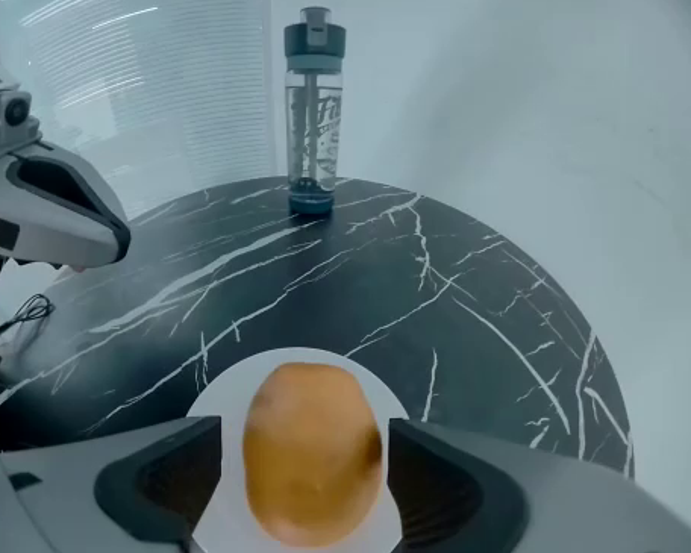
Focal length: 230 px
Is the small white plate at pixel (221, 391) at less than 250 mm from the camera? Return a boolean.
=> true
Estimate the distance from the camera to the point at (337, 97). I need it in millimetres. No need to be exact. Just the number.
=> 246
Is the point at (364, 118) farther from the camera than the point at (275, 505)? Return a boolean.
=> true
